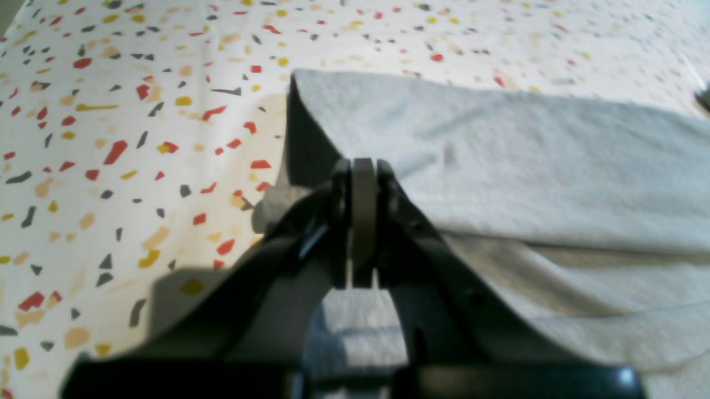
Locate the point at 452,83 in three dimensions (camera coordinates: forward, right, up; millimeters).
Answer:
(276, 84, 110)

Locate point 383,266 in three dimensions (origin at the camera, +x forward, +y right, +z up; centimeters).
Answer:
(9.8, 0.7, -2.1)

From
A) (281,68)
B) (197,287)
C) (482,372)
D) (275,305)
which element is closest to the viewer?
(482,372)

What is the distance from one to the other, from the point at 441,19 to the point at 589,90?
163 millimetres

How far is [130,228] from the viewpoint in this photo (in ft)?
0.610

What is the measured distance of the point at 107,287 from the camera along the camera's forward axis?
0.169 metres

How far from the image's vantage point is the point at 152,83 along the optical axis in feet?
0.783

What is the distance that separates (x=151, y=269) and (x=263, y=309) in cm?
15.6

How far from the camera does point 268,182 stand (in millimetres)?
209

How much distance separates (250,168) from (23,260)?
13.9 cm

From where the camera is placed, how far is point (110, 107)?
22.5 centimetres

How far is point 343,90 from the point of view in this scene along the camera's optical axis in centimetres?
23.6

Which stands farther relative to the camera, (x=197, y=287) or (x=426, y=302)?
(x=197, y=287)

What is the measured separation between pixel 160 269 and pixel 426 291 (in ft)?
0.558

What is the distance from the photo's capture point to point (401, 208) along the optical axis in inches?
3.66

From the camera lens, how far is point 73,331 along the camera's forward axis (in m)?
0.158

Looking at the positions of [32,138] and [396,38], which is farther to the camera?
[396,38]

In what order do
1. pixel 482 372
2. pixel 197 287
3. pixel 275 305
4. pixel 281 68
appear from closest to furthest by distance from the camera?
1. pixel 482 372
2. pixel 275 305
3. pixel 197 287
4. pixel 281 68

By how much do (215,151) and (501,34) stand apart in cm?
30.8

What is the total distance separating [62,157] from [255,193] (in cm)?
13.5

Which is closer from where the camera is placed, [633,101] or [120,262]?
[120,262]

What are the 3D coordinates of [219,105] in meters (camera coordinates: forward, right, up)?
(0.234, -0.110, 0.076)

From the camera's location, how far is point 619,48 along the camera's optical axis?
32.7cm
